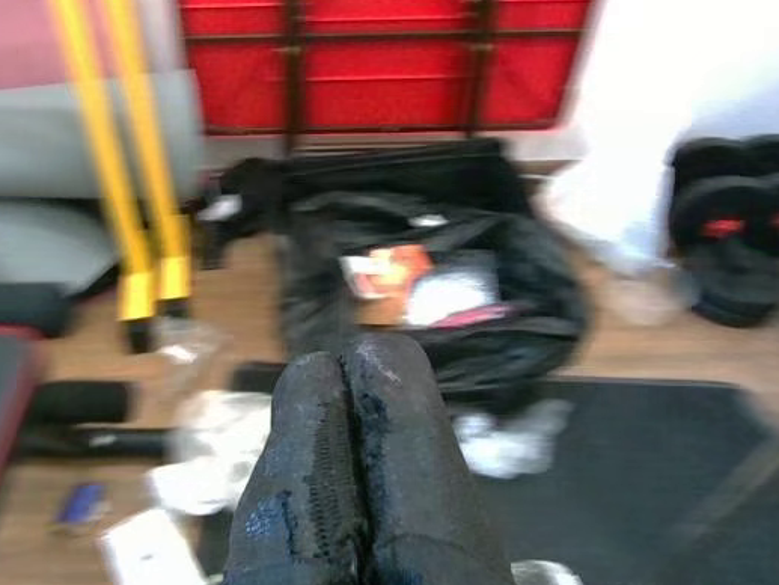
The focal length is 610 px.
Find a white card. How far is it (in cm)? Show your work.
Position in the image: (157, 573)
Opposite edges: (114, 582), (188, 545)
Size in the image = sqrt((188 - 114)^2 + (582 - 545)^2) = 83 px
Real size ≈ 11.1 cm
Distance = focal length * real size / size in the image = 610 * 11.1 / 83 = 81.6 cm
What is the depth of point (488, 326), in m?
0.943
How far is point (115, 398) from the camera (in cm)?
80.4
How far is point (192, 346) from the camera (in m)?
1.144
